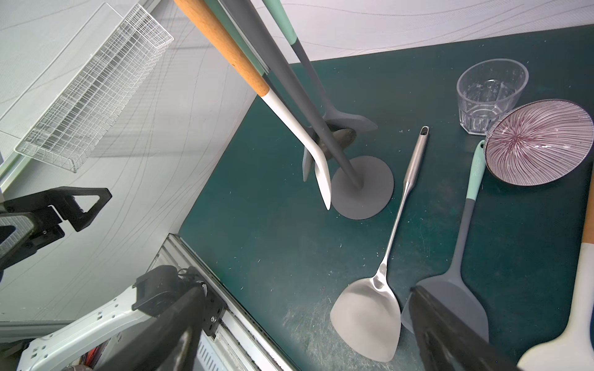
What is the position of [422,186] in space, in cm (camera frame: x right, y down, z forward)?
(22.2, 1.1, 39.3)

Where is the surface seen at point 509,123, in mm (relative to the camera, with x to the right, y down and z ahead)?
(292, -76, 298)

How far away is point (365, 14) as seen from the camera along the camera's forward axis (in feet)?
1.843

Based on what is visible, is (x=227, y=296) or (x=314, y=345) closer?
(x=314, y=345)

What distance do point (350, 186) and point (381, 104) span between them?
21.9cm

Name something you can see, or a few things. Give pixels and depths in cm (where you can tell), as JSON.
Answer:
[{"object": "kitchen utensil rack", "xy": [365, 189], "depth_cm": 44.4}, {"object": "steel spatula", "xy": [370, 317], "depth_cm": 33.7}, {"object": "tilted striped bowl", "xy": [540, 144], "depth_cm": 28.8}, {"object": "loose grey spatula", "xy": [457, 289], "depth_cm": 30.1}, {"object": "clear glass", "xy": [488, 93]}]

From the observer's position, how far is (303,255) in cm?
45.3

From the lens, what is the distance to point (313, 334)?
37.8 centimetres

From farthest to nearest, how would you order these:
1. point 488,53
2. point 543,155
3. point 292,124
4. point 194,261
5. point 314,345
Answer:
1. point 194,261
2. point 488,53
3. point 314,345
4. point 543,155
5. point 292,124

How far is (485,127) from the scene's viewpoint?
1.185 feet

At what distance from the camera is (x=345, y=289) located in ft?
1.213

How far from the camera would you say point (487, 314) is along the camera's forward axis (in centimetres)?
28.1

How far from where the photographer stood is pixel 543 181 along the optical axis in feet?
0.977

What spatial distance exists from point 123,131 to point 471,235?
84.9cm

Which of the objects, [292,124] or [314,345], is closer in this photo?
[292,124]

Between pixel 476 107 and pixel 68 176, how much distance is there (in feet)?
2.991

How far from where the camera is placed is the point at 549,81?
363 mm

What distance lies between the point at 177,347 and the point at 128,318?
1.590ft
